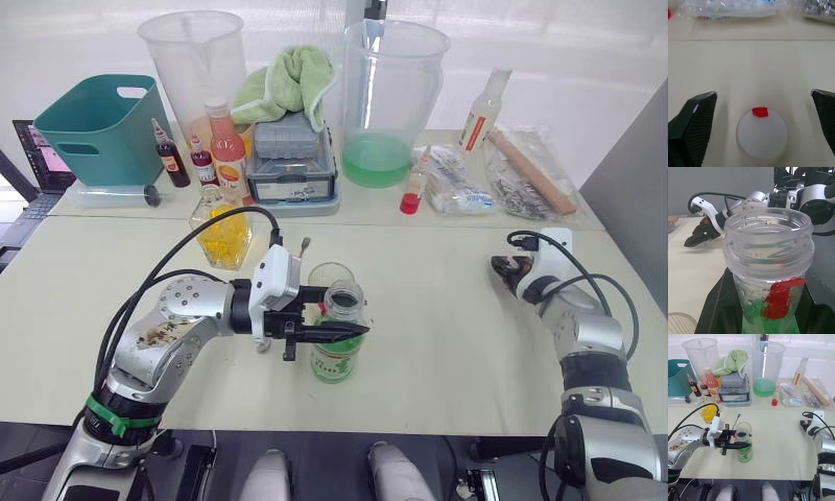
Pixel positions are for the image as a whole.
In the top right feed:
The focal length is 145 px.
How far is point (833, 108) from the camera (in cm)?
7.5
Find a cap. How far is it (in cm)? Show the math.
Position in the image: (761, 134)
Endpoints: (741, 118), (784, 151)
Apparent size = sqrt((784 - 741)^2 + (151 - 118)^2) = 54 px
Real size: about 3.6 cm
Distance = focal length * real size / apparent size = 145 * 3.6 / 54 = 9.7 cm
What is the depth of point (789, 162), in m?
0.088
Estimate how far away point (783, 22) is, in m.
0.195
